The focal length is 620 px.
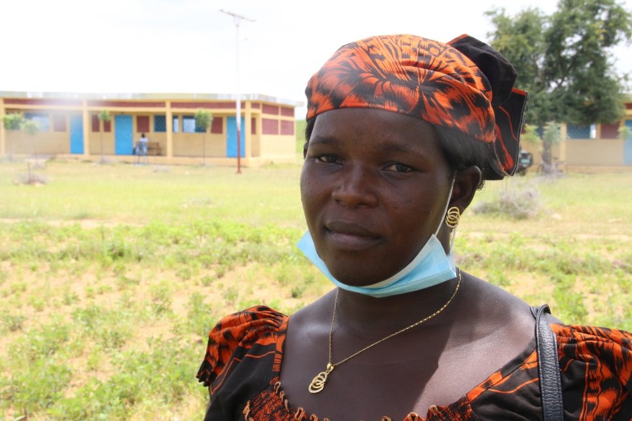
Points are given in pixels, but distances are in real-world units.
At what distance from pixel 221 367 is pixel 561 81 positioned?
24193 mm

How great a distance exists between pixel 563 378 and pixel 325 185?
2.07ft

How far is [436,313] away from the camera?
1.45 meters

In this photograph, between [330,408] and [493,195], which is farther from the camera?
[493,195]

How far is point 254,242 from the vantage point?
26.6 feet

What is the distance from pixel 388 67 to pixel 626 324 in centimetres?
391

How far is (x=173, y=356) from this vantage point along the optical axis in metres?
4.36

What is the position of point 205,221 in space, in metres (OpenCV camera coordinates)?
(-1.70, 0.17, 9.53)

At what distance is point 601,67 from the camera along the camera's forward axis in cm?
2269

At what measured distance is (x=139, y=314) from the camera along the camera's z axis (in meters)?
5.34

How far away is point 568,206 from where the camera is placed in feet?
43.4

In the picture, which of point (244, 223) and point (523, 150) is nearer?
point (244, 223)

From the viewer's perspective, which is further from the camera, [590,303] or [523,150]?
[523,150]

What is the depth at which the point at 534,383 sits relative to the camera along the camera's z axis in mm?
1244

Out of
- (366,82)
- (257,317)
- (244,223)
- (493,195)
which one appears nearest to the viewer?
(366,82)

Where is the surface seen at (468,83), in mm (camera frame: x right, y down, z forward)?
(330, -276, 1347)

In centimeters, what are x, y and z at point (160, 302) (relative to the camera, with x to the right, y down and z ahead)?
(-145, 86, 581)

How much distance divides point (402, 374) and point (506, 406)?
0.78ft

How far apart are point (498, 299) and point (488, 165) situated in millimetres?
313

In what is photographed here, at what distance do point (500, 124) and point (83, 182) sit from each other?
19.5 meters

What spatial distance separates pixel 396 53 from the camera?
135 centimetres

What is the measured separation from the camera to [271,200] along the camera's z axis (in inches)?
561

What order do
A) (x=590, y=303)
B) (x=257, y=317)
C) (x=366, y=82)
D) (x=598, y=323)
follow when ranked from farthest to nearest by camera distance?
(x=590, y=303) → (x=598, y=323) → (x=257, y=317) → (x=366, y=82)
